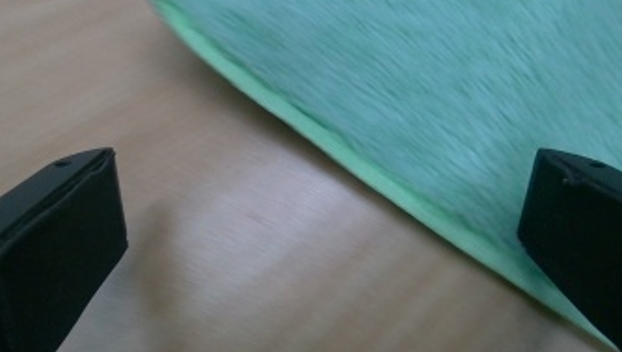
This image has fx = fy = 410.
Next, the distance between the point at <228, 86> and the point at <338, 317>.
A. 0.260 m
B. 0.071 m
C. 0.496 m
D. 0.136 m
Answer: B
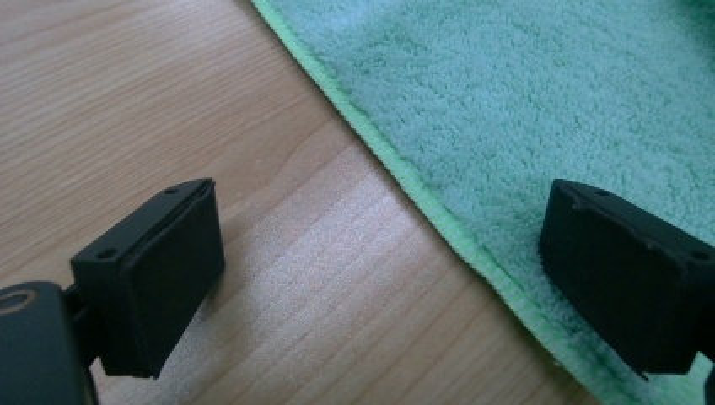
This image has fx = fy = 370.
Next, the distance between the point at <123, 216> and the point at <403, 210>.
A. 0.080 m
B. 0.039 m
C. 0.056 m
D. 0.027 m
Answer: A
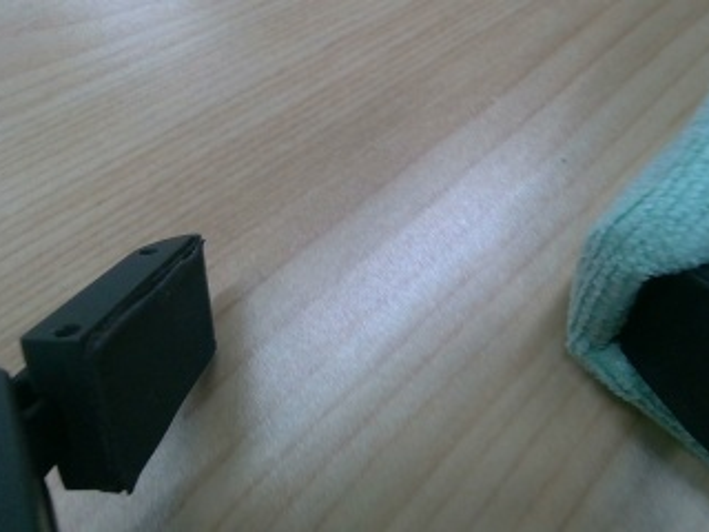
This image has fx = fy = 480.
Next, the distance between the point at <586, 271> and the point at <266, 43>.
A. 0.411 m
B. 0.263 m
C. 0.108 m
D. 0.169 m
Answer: C
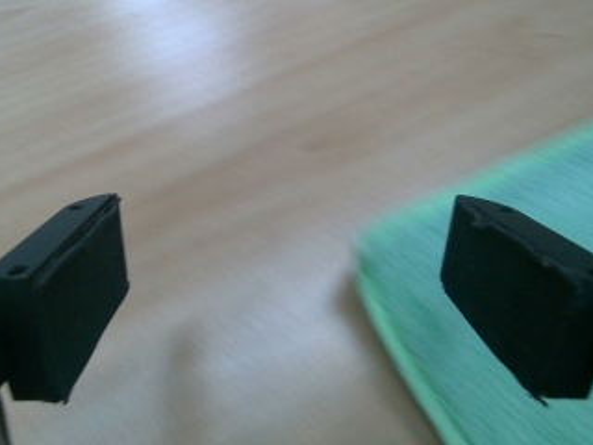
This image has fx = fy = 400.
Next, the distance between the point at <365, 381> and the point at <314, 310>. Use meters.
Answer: 0.027 m
